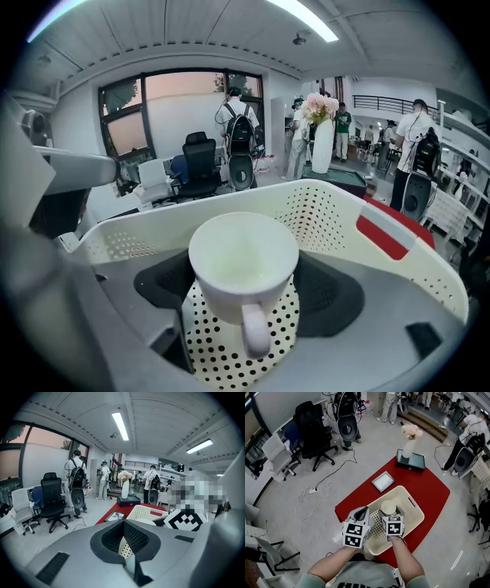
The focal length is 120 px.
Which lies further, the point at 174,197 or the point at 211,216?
the point at 174,197

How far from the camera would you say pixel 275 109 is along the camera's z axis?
2214mm

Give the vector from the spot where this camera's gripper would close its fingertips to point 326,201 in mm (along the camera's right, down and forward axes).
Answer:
(129, -43, 45)

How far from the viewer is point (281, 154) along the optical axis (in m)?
2.515

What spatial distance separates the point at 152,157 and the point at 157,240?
2529mm

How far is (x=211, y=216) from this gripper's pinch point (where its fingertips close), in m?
0.058

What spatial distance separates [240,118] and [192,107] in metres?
1.562

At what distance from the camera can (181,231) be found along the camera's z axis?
139 millimetres

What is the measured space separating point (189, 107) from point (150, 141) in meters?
1.005

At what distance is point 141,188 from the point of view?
5.203 ft

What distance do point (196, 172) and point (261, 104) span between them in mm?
2393

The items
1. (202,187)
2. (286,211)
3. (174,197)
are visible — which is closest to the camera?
(286,211)

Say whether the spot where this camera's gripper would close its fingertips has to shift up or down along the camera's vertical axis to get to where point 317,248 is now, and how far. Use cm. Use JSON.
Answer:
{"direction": "down", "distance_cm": 4.1}

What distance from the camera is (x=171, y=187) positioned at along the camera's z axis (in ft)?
5.451

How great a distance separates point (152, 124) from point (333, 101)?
8.734ft

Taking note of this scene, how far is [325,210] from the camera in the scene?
0.155m

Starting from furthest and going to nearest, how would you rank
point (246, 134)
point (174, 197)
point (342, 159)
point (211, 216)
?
point (342, 159) > point (174, 197) > point (246, 134) > point (211, 216)

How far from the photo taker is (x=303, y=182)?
16.7 centimetres

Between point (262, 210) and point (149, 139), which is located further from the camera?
point (149, 139)

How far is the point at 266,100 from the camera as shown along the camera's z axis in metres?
2.346

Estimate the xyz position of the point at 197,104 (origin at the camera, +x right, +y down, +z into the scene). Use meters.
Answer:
(-0.949, -1.817, 1.902)

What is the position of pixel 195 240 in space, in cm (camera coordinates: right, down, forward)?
(-3.5, 3.2, 7.6)

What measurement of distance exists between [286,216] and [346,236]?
9.4 cm

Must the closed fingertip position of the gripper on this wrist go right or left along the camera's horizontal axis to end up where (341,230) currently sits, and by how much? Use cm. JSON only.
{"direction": "right", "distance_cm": 14.1}

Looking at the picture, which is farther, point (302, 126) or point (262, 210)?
point (302, 126)

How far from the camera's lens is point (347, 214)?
12.0cm

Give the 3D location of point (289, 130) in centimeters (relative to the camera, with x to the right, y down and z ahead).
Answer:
(101.3, -145.4, 231.7)
